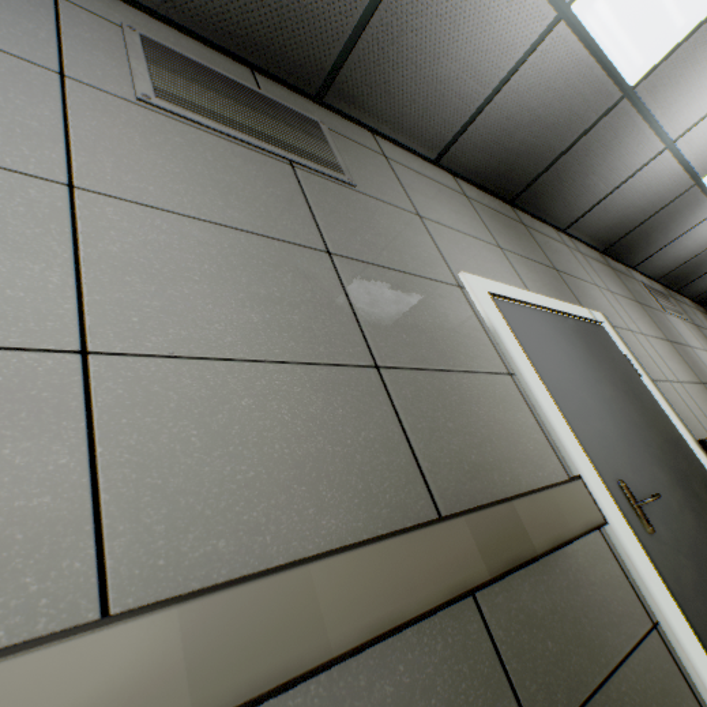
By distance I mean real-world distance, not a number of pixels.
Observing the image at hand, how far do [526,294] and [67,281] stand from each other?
2.33 meters

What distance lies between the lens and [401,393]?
54.1 inches

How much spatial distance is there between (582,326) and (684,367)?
6.86 feet

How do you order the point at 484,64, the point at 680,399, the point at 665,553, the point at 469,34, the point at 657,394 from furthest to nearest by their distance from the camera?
the point at 680,399 > the point at 657,394 > the point at 484,64 > the point at 469,34 > the point at 665,553

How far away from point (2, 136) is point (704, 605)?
2769 millimetres

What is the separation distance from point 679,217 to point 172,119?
5446 millimetres

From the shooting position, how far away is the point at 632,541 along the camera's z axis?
168cm

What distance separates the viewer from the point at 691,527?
2125mm

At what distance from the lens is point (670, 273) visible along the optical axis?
6.33m

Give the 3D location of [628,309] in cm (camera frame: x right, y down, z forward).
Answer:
(255, -40, 423)

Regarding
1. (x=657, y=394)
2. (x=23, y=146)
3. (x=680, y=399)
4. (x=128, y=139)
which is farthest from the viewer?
(x=680, y=399)

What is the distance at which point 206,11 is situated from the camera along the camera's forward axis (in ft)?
6.00

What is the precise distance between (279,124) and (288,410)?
1.45 metres

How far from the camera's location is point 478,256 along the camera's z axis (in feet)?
8.35

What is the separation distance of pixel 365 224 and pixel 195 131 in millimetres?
753

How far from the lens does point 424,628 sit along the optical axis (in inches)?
37.3

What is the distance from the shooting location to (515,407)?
178cm

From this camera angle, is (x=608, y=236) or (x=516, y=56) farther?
(x=608, y=236)

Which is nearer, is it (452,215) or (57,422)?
(57,422)

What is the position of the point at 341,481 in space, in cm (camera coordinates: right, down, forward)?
(-3, 31, 103)

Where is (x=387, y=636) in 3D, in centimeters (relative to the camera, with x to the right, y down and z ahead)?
(6, 54, 83)

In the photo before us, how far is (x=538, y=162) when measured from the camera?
11.1 ft

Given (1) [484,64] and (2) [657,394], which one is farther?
(2) [657,394]
